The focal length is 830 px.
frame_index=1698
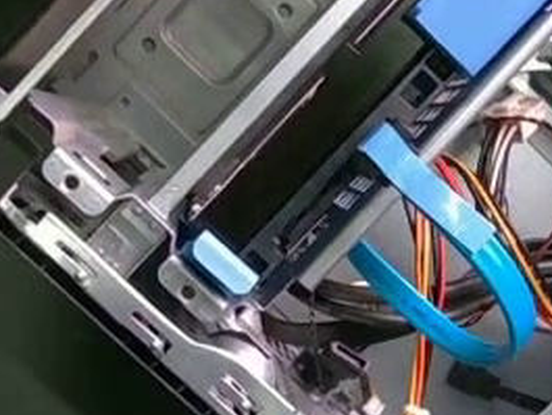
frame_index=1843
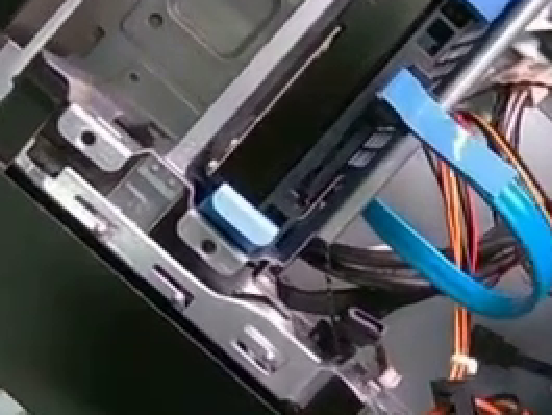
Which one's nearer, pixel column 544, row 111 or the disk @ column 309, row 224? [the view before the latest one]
The disk @ column 309, row 224.
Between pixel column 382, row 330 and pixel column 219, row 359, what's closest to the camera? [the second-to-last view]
Pixel column 219, row 359.
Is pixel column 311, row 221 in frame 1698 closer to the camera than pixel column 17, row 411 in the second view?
Yes.
